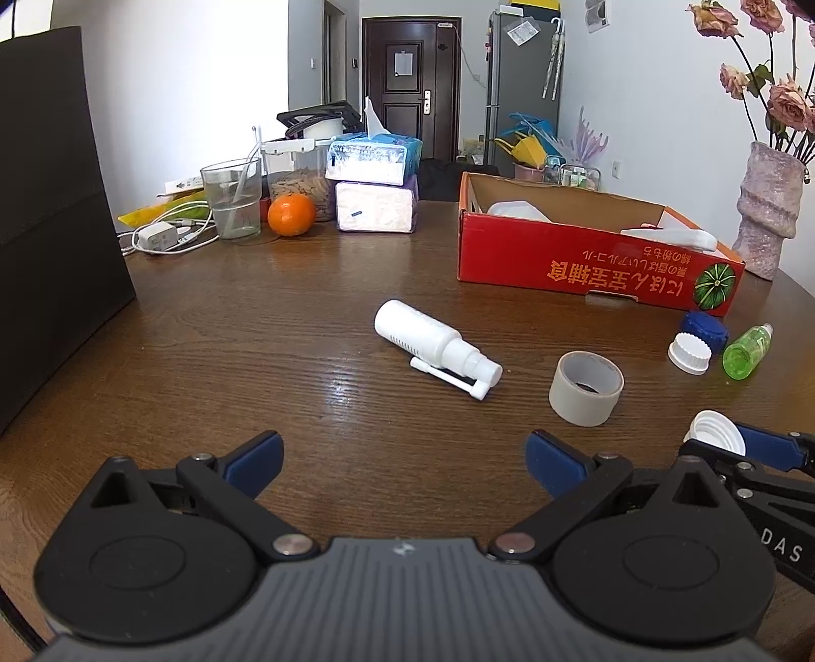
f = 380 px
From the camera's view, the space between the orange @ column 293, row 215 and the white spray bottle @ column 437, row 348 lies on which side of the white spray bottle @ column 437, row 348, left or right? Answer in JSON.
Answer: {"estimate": "left"}
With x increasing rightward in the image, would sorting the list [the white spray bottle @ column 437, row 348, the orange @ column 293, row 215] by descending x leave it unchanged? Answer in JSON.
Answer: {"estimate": "yes"}
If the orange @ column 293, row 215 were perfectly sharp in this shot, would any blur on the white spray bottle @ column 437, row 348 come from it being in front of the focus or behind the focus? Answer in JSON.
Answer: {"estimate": "in front of the focus"}
